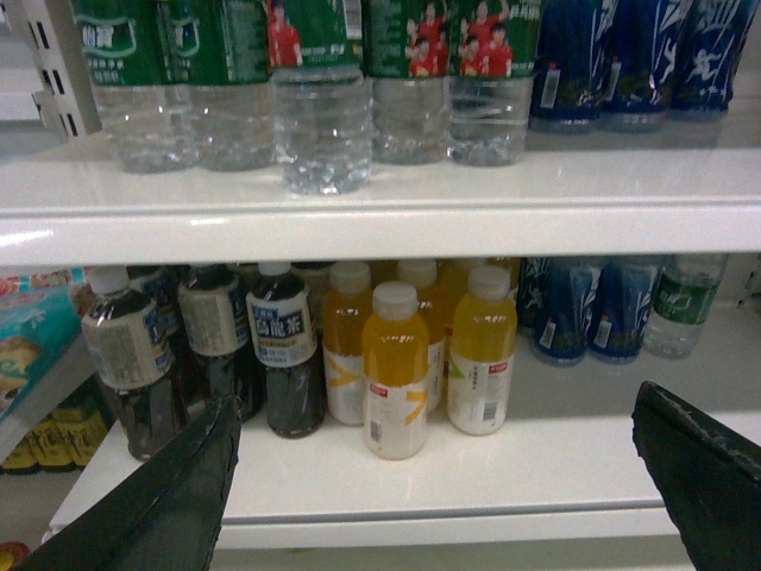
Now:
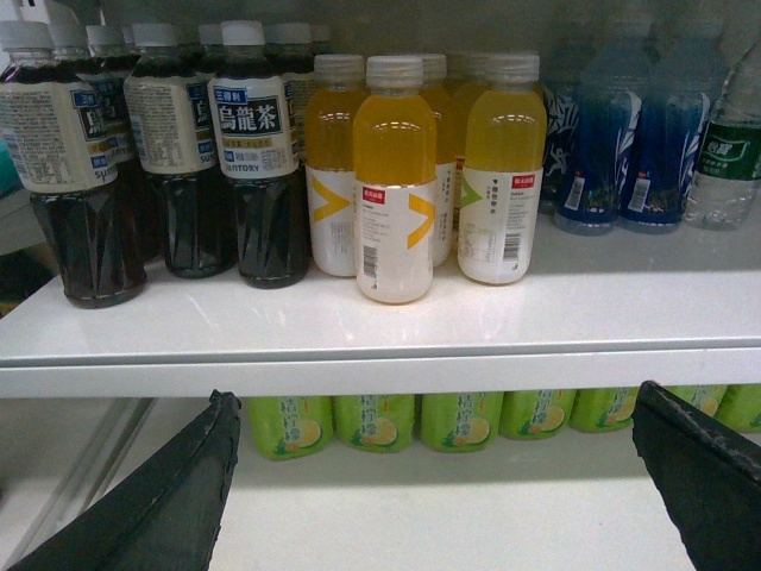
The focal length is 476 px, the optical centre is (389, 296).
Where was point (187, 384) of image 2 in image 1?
[232, 537]
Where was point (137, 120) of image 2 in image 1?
[188, 318]
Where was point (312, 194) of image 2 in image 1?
[328, 368]
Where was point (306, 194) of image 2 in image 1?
[323, 366]
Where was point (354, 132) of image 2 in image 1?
[363, 336]
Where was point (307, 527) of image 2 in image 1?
out of view
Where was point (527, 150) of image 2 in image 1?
[501, 344]
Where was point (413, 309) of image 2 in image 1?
[410, 467]
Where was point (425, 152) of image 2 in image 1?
[419, 357]
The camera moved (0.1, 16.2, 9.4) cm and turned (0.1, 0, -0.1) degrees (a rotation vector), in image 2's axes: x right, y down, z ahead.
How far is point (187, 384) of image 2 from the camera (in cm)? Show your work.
Match in image 1: (232, 537)
Lens distortion: small
Corrected for the turn = (232, 537) rotated by (-0.1, 0, 0.1) degrees = (231, 538)
Parallax in y = 538 - 384 = 154 px
Pixels from centre = 538 - 296 = 242 px
Depth = (focal length · move down - pixels from centre · move ahead) / parallax = (476 · 16.2 - 242 · 9.4) / 154 = (7711.2 - 2274.8) / 154 = 5436.4 / 154 = 35.3 cm
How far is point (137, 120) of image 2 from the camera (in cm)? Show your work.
Match in image 1: (188, 318)
Lens distortion: small
Corrected for the turn = (188, 318) rotated by (-0.1, 0, 0.1) degrees = (188, 318)
Parallax in y = 318 - 120 = 198 px
Pixels from centre = 318 - 296 = 22 px
Depth = (focal length · move down - pixels from centre · move ahead) / parallax = (476 · 16.2 - 22 · 9.4) / 198 = (7711.2 - 206.8) / 198 = 7504.4 / 198 = 37.9 cm
